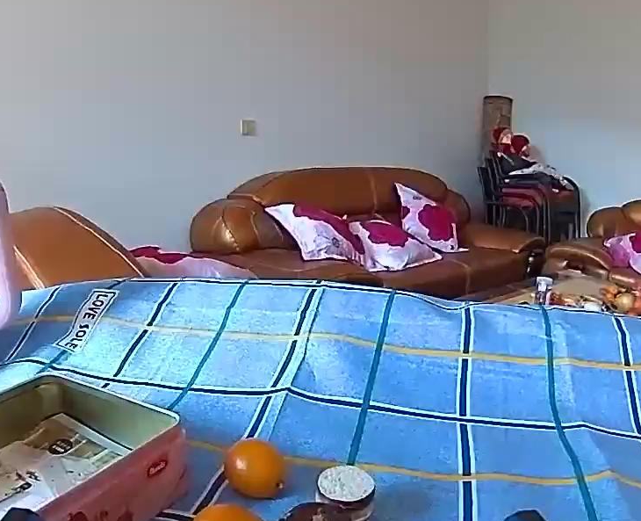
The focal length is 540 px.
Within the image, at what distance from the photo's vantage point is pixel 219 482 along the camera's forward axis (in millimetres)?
314

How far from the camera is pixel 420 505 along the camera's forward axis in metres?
0.293

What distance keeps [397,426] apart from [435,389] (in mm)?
62

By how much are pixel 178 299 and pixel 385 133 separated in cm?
330.6

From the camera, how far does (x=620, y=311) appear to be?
1.732 metres

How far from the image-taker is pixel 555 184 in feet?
12.603

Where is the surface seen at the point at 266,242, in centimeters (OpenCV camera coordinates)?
(-25.5, -8.9, 256.9)

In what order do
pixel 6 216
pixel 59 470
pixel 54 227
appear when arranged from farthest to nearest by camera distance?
pixel 54 227
pixel 6 216
pixel 59 470

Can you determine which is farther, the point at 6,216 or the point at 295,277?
the point at 295,277

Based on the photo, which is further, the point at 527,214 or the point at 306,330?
the point at 527,214

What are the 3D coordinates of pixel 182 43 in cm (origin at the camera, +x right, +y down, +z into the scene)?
(-69.0, -116.6, 262.0)

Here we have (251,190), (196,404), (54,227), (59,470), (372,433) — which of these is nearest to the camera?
(59,470)

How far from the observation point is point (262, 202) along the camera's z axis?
2770mm

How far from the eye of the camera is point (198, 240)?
267.3cm

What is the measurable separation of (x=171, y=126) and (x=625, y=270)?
2.690 meters

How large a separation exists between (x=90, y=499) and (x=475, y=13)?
490.8 cm

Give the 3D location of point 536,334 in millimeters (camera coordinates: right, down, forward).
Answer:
(200, 62, 469)

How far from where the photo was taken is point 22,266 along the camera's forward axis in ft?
3.982

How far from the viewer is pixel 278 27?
9.891 feet

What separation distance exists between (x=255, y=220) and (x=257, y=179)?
17.40 inches

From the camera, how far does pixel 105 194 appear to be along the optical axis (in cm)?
245.2

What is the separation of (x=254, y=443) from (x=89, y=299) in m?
0.348

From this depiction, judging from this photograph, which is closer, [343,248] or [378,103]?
[343,248]
